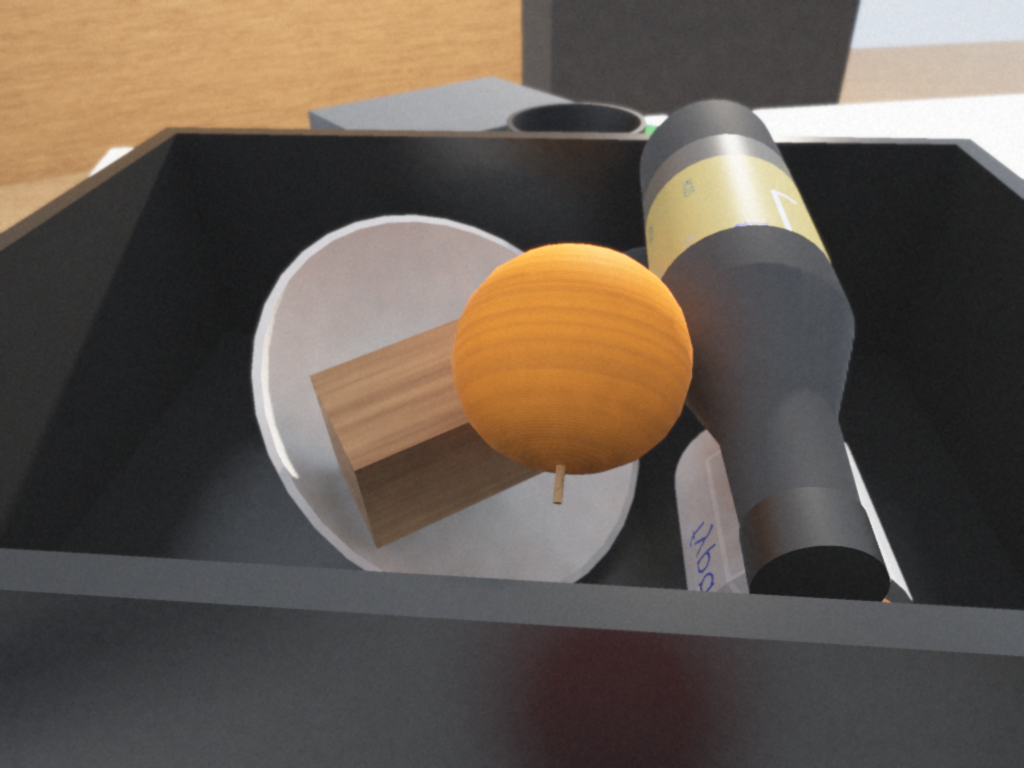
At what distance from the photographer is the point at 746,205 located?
0.256 meters

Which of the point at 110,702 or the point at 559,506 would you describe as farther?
the point at 559,506

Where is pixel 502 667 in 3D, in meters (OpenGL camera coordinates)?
(-0.002, -0.054, -0.149)

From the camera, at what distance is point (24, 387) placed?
0.964 feet

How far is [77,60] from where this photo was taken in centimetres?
289.2

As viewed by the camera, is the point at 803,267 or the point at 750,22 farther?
the point at 750,22

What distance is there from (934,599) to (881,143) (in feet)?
0.686

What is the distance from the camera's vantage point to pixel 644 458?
0.361 m

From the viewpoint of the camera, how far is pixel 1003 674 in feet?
0.450

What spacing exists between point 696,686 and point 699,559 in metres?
0.107

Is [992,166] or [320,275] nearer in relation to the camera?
[320,275]

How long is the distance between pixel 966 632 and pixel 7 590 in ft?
0.583

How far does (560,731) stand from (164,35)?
3450 mm

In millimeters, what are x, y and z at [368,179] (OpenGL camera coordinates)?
(-74, 105, -401)

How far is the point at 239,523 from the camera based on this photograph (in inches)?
12.95

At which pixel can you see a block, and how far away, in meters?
[409, 436], 0.241 meters

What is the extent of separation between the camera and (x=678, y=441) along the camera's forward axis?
0.371 m

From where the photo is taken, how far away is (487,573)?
295 millimetres
